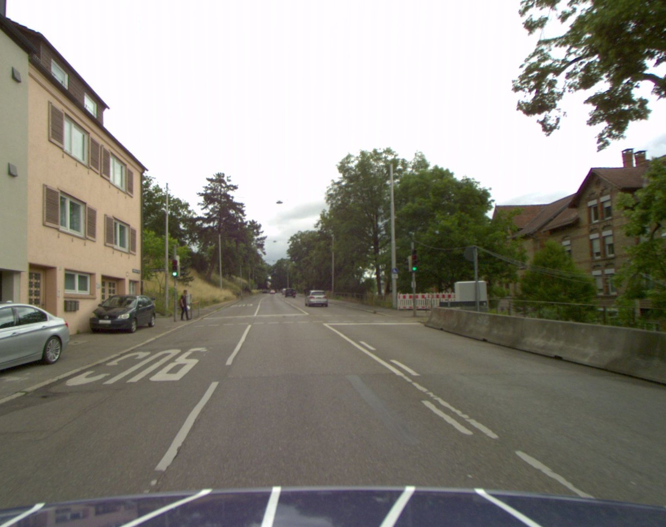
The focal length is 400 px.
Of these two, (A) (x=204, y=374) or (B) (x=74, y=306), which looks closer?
(A) (x=204, y=374)

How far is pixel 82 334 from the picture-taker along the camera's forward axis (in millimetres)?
13726

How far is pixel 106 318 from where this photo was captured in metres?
13.5

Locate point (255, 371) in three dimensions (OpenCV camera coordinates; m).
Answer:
(-1.66, 2.24, 7.94)

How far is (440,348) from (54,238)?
1340 cm

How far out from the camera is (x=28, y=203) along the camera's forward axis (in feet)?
36.4

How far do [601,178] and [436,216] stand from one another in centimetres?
1639

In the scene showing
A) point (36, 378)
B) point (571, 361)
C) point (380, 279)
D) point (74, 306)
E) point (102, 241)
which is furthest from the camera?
point (380, 279)

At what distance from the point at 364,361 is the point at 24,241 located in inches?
408

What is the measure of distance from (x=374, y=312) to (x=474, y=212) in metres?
10.0

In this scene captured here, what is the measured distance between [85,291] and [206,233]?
51.8 m

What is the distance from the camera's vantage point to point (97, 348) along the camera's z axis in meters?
11.4

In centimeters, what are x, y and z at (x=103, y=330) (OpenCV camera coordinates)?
(-858, 246, 1350)

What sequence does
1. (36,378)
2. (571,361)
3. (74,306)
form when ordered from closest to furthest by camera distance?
(36,378) < (571,361) < (74,306)

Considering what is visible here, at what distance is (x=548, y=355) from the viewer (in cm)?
980

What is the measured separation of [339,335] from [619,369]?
9.88 metres

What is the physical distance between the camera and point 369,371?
30.0 feet

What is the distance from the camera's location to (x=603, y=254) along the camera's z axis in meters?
37.6

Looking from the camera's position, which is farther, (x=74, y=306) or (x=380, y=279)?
(x=380, y=279)

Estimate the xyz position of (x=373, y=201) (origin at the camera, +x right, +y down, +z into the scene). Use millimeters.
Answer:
(3387, -5671, 38206)

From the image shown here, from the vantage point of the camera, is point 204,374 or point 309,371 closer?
point 204,374

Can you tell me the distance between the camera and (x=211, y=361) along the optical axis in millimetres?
9285

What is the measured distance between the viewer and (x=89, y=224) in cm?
1457
